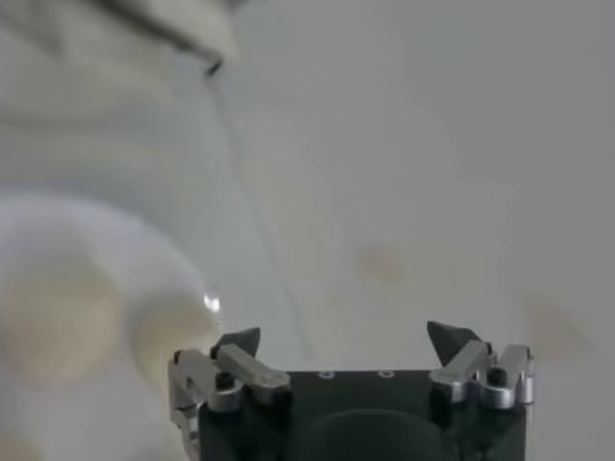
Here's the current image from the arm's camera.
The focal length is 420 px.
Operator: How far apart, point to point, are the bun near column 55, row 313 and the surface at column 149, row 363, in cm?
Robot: Approx. 8.7 cm.
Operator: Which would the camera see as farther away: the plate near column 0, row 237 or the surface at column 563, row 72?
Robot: The surface at column 563, row 72.
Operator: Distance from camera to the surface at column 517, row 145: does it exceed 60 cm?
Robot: No.
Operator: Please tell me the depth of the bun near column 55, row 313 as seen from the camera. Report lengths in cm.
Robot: Approx. 30.6 cm.
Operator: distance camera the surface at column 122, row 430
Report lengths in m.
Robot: Approx. 0.314 m.
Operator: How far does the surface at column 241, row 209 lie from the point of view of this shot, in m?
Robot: Approx. 0.591 m.
